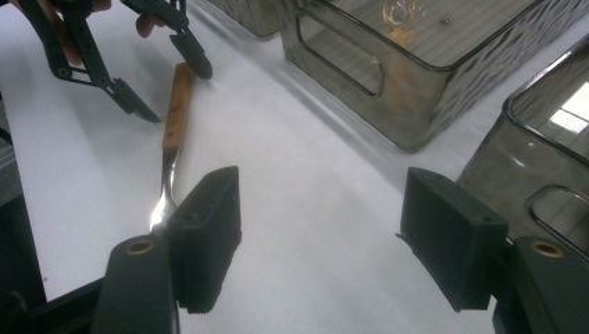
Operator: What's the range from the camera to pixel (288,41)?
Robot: 25.0 centimetres
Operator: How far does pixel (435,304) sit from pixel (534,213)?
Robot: 6.7 centimetres
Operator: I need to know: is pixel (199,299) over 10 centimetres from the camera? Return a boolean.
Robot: false
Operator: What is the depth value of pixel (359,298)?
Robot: 16.8 centimetres
